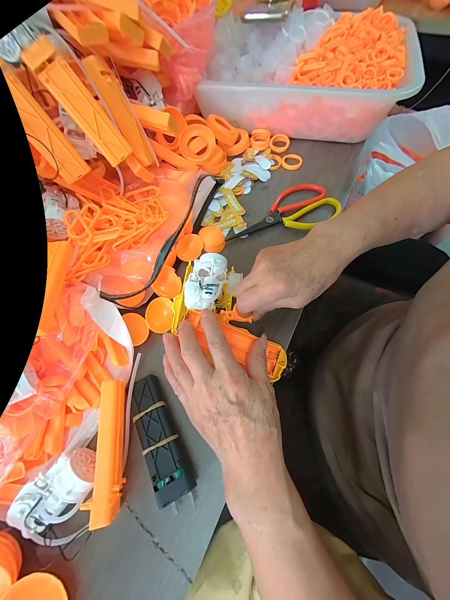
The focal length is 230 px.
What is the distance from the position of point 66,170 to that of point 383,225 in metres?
0.347

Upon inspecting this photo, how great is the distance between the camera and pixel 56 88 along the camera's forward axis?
0.764 ft

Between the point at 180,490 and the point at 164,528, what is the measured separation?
44 mm

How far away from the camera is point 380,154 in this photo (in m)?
0.466

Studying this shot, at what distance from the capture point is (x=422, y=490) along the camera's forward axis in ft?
0.449

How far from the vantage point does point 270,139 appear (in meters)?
0.418

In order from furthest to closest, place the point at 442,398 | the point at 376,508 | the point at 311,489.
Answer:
the point at 311,489 → the point at 376,508 → the point at 442,398

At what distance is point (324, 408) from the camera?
29.1cm

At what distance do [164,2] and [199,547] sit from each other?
62.1 centimetres

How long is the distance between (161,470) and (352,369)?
0.227m

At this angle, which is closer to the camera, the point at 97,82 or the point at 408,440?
the point at 408,440

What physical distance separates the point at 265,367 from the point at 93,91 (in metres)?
0.363

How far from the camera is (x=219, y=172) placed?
391mm

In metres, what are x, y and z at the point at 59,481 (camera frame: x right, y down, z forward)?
(-0.140, 0.153, 0.192)

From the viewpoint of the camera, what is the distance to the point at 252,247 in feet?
1.088

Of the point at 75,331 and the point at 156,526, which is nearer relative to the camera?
the point at 156,526

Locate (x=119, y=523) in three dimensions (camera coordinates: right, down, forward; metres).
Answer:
(-0.093, 0.197, 0.201)

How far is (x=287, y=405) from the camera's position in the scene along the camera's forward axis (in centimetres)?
37.4

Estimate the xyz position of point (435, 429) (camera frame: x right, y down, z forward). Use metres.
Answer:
(0.129, 0.080, 0.140)

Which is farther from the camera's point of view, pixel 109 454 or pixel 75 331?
pixel 75 331

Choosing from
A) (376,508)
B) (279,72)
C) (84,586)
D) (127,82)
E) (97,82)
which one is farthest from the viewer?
(279,72)

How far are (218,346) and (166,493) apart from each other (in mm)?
130

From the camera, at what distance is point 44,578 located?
182 millimetres
